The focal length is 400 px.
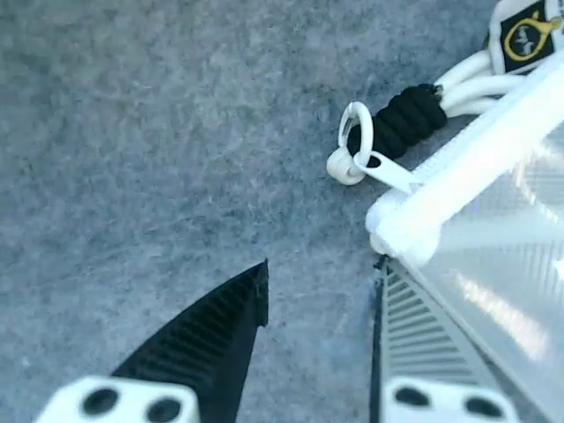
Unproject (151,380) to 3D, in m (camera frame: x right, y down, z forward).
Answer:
(-0.028, 0.035, 0.083)

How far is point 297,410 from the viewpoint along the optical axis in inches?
7.56

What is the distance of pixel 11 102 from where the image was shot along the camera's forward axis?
0.146m

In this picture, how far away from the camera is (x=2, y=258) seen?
0.170m

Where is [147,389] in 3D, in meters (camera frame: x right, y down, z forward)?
(-0.026, 0.033, 0.075)

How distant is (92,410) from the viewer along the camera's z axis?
7.2 centimetres

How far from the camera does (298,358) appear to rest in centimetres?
18.4

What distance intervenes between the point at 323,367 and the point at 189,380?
113 mm

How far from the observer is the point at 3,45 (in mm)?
139

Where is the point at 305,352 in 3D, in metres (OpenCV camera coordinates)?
(0.010, 0.065, 0.183)

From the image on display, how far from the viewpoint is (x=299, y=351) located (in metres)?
0.183

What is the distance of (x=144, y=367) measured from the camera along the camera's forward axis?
0.284 feet

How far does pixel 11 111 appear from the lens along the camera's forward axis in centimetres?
14.7
